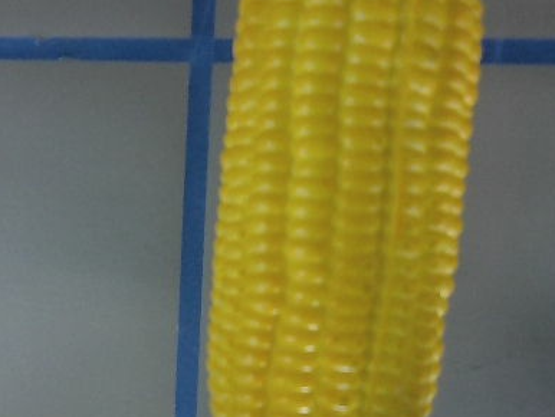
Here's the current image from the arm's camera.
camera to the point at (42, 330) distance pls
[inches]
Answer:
about 11.1 inches
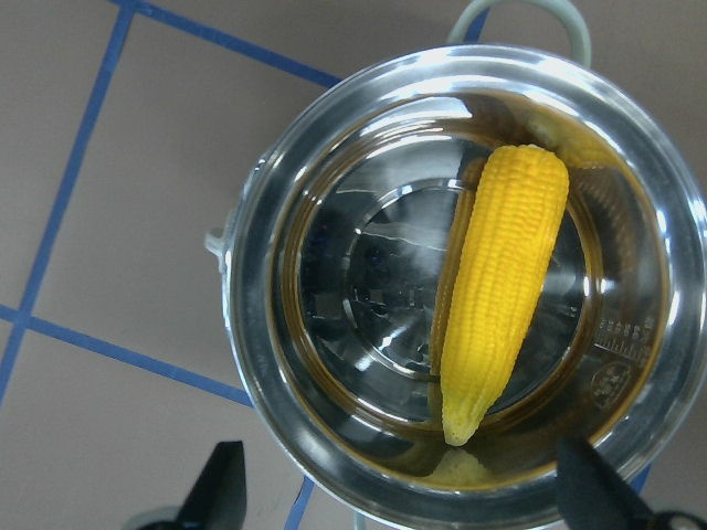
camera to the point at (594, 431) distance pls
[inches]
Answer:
about 10.7 inches
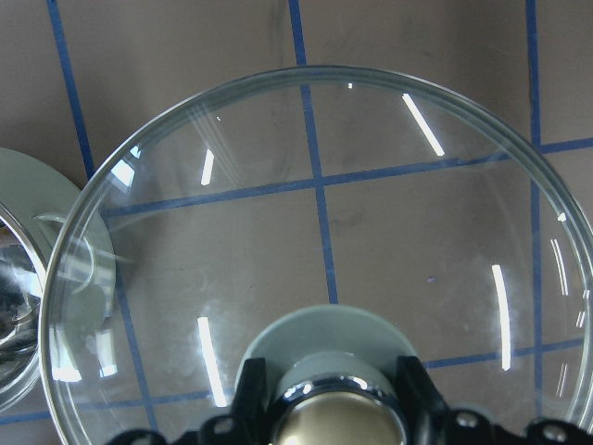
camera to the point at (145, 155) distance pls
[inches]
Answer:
about 7.6 inches
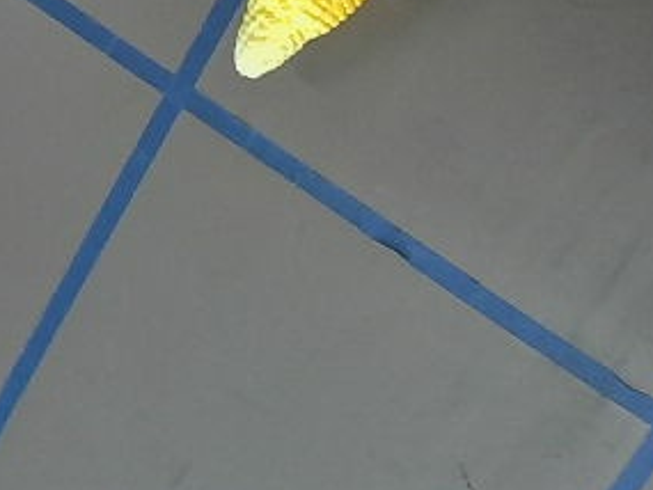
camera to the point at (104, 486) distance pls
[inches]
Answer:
about 19.6 inches
